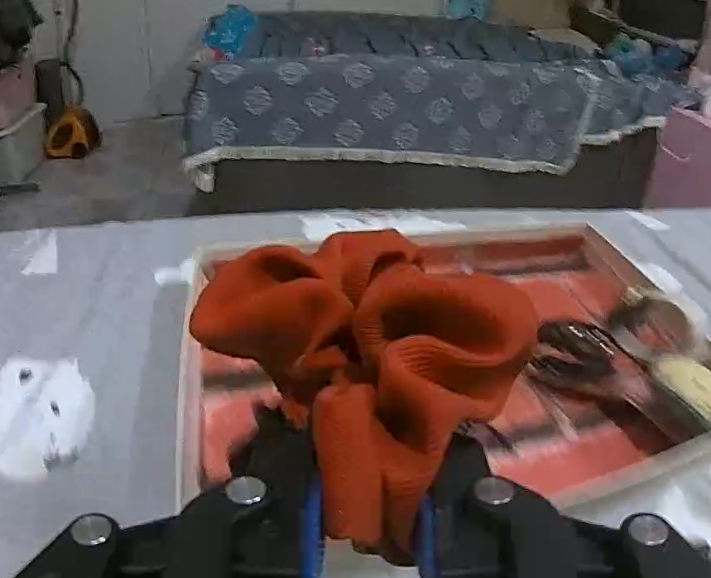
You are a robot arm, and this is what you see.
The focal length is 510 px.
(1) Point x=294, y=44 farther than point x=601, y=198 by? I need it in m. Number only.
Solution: 0.70
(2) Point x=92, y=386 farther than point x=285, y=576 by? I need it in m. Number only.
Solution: 0.22
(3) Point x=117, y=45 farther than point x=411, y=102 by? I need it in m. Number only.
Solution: 1.37
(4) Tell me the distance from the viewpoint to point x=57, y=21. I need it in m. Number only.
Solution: 2.51
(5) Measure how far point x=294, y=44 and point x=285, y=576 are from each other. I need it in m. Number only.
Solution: 2.74
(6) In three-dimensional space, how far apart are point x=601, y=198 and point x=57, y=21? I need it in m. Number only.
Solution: 3.24
